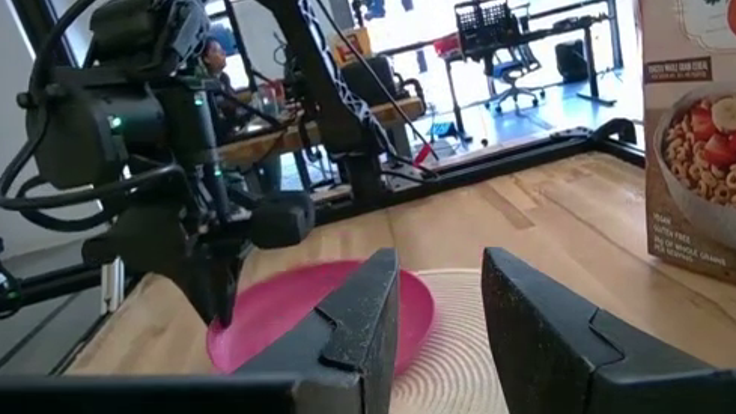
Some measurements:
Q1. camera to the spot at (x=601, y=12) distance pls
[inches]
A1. 152.3 in.

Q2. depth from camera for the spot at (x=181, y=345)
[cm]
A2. 52.7 cm.

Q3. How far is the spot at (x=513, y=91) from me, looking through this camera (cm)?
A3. 375.8 cm.

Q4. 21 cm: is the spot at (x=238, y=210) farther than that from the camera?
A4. Yes.

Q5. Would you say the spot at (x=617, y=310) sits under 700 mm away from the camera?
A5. Yes.

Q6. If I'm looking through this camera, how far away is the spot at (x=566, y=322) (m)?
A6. 0.069 m.

